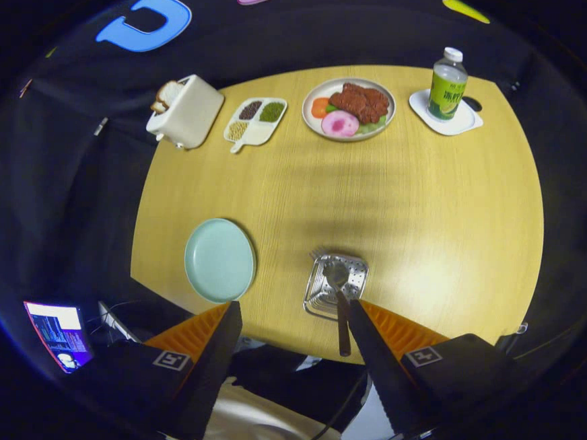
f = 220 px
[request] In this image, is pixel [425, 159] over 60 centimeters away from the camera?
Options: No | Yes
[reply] No
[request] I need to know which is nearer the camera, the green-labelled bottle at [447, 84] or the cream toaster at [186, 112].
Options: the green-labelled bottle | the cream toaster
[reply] the green-labelled bottle
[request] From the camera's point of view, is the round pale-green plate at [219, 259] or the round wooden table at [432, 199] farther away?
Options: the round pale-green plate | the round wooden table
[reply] the round pale-green plate
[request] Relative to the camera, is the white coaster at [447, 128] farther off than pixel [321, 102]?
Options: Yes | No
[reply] No
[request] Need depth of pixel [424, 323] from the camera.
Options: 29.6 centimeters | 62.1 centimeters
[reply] 29.6 centimeters
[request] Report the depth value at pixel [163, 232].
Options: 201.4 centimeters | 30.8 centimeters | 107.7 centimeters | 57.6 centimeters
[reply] 57.6 centimeters
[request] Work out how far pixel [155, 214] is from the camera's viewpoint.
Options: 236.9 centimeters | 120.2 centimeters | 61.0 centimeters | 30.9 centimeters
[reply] 61.0 centimeters
